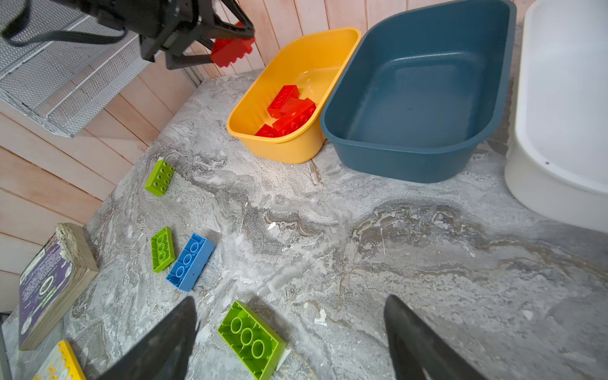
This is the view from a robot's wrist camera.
Question: So is the lime green brick at (252, 338) left of the fingers, or right of them? Use a full sentence.
Answer: In the photo, the lime green brick at (252, 338) is found to the left of the gripper.

Question: Robot, how far forward along the tool axis is the lime green brick at (252, 338) from your fingertips? No need to be exact. Use a full sentence.
Answer: Ignoring sideways offset, the lime green brick at (252, 338) is ahead of the fingertips along the gripper's axis by 60 millimetres.

